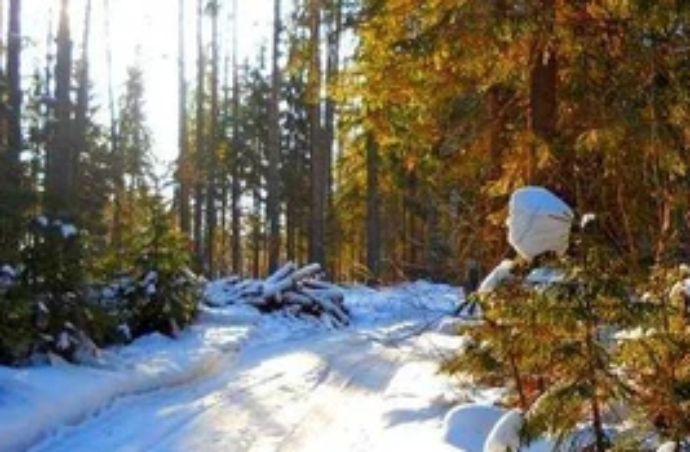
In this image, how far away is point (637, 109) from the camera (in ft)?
31.5

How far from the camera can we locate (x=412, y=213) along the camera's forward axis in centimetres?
2675

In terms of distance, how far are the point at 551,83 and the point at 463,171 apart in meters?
1.74

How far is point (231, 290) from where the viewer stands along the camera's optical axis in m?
24.3

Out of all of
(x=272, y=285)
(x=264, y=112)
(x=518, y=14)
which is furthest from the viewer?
(x=264, y=112)

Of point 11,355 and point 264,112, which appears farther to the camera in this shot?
point 264,112

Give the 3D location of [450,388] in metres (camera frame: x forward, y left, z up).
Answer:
(9.69, -1.10, -1.68)

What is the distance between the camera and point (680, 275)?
463 centimetres

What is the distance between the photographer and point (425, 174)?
14.1 m

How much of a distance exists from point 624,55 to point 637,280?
6.01 m

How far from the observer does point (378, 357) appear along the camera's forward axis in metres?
15.3

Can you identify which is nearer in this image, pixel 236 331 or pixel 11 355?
pixel 11 355

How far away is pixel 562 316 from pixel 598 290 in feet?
0.89

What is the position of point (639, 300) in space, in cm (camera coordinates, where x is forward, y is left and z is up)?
(485, -157, -41)

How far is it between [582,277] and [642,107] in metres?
4.98

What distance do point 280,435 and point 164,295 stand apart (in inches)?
337

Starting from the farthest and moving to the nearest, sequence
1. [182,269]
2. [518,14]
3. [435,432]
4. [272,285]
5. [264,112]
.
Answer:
1. [264,112]
2. [272,285]
3. [182,269]
4. [518,14]
5. [435,432]

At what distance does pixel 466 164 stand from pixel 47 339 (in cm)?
542

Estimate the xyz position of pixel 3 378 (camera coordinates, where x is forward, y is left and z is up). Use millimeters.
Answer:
(9601, 3155, -1426)

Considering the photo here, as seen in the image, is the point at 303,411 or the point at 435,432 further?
the point at 303,411

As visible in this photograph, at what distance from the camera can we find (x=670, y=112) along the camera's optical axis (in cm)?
877

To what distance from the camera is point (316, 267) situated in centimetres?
2485

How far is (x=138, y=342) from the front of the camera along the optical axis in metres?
15.7
